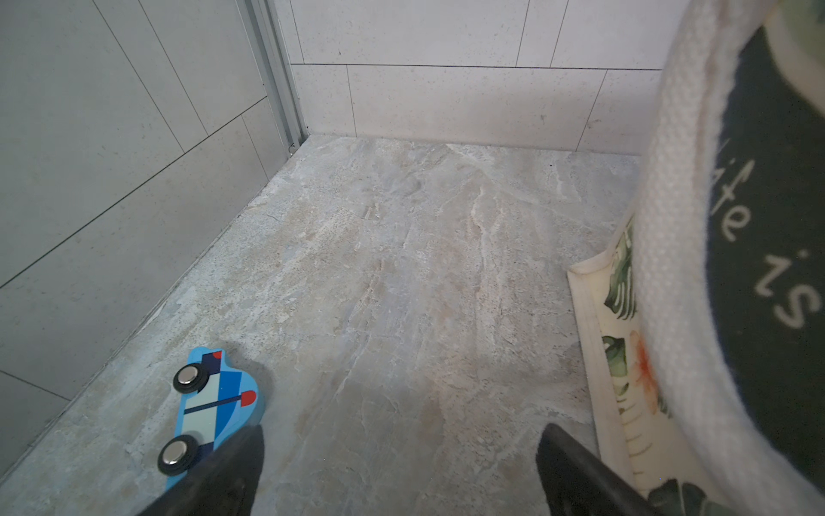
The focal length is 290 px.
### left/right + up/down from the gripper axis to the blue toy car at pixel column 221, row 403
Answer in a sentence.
Shift 9.8 centimeters left and 4.4 centimeters down.

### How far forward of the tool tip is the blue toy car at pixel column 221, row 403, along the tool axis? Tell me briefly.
Approximately 4.8 centimeters.

